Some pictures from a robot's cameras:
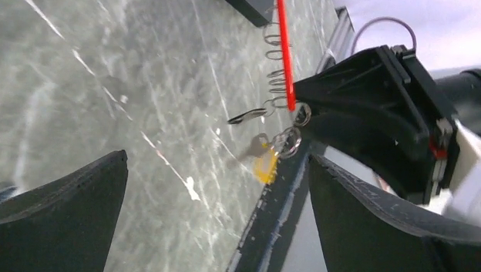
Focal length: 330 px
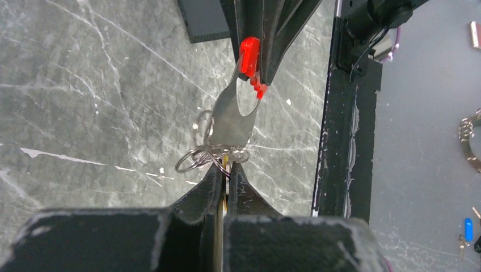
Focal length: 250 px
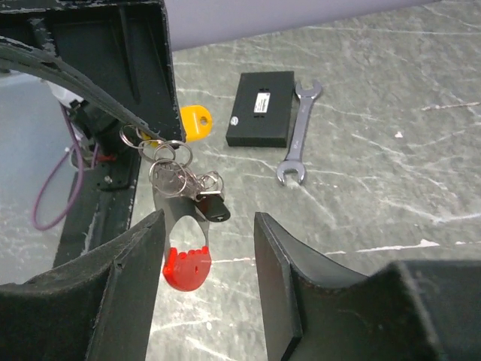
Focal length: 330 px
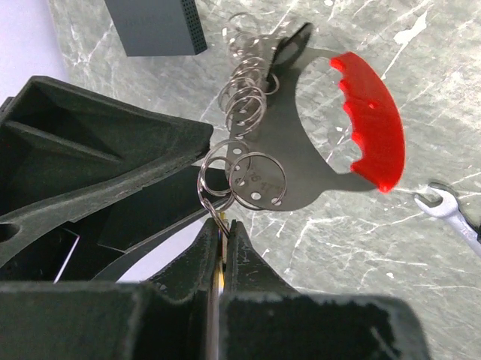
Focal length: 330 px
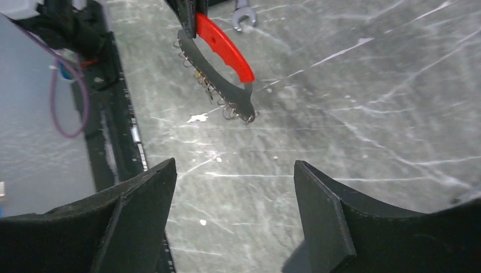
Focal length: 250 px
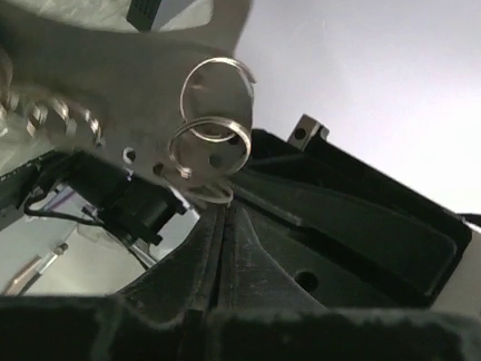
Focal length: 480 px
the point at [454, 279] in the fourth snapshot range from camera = 431 mm
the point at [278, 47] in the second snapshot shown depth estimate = 175 mm
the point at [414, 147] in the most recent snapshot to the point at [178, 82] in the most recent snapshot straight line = 703 mm
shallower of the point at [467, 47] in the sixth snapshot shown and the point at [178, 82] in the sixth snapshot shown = The point at [178, 82] in the sixth snapshot shown
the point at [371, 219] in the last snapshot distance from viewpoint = 182 mm
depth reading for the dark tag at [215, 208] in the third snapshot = 211 mm
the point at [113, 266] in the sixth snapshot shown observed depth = 1234 mm
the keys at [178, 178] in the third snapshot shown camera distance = 197 mm
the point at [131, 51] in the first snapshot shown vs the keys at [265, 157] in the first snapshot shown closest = The point at [131, 51] in the first snapshot shown
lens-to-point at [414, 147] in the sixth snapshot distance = 779 mm
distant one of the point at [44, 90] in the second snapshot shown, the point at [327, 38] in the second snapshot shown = The point at [327, 38] in the second snapshot shown
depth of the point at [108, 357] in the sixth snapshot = 36 mm
